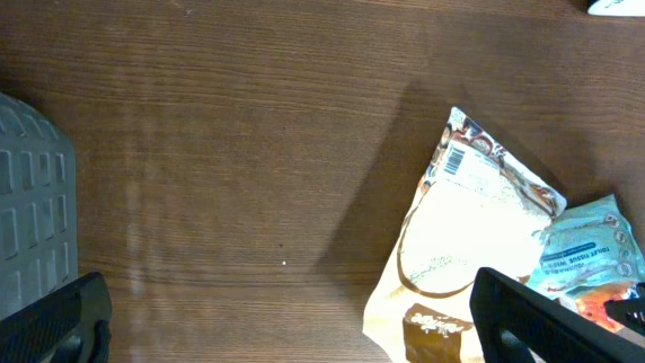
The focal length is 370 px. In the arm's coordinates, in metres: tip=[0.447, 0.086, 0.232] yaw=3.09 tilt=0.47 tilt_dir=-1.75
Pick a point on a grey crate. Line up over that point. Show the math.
Grey crate: pixel (2, 153)
Going straight down, the gripper lands at: (274, 198)
Offset right in the image ≈ -0.163 m
Offset up in the image ≈ 0.037 m
Image right, in the arm's axes = (cos(yaw), sin(yaw)) = (cos(3.09), sin(3.09)) = (-0.999, 0.052)
Image up, in the arm's axes = (-sin(yaw), cos(yaw)) = (-0.052, -0.999)
Move = offset right * image right + offset up * image up = -0.163 * (-0.999, 0.052) + 0.037 * (-0.052, -0.999) = (0.161, -0.045) m
New position = tip + move = (0.447, 0.086) + (0.161, -0.045) = (0.608, 0.041) m
Distance to move = sqrt(0.161^2 + (-0.045)^2) = 0.167 m
Lined up already (within 0.02 m)? 0.167 >= 0.02, so no
